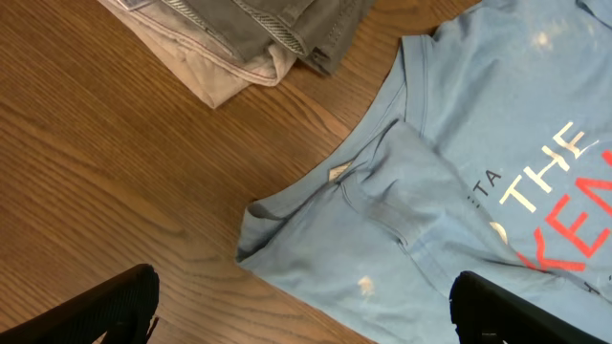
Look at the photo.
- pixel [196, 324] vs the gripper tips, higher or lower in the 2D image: lower
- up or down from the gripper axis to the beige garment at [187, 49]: up
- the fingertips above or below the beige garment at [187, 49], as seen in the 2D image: below
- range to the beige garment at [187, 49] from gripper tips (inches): 8.8
